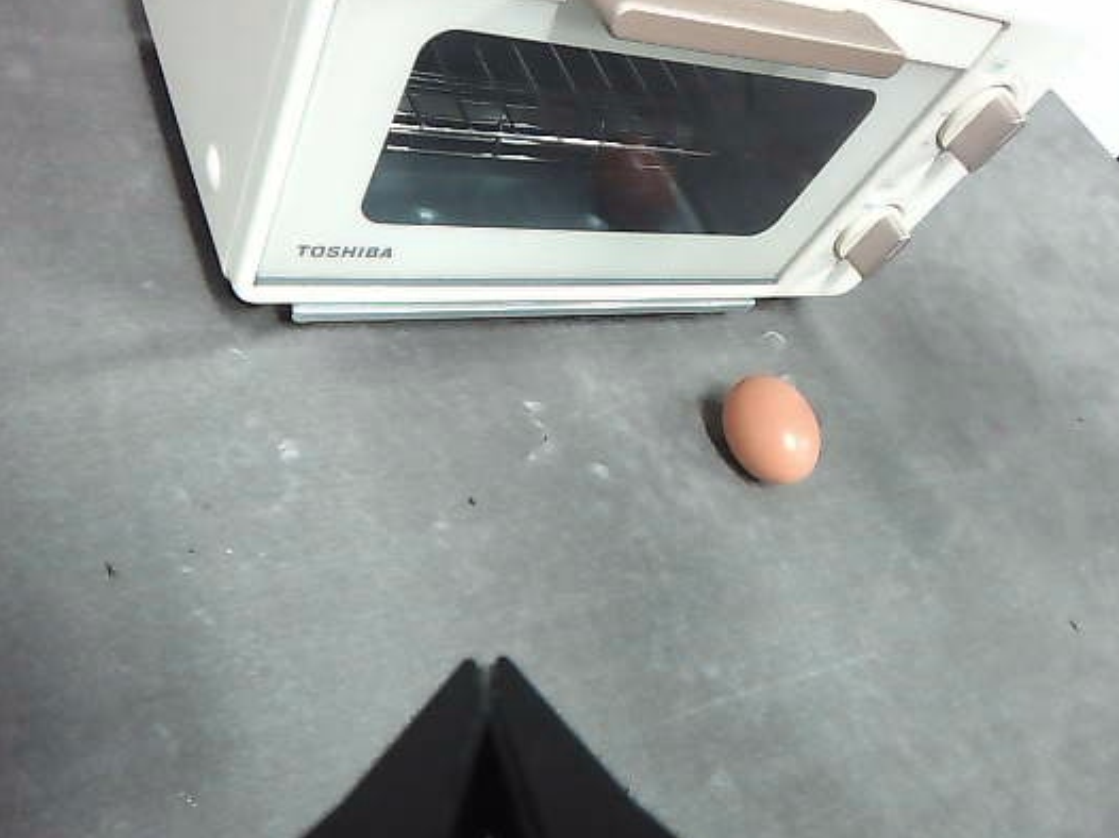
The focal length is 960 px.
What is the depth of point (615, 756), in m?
0.37
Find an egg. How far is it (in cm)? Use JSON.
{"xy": [773, 430], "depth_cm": 47.6}
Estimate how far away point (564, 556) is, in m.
0.42
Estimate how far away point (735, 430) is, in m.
0.48
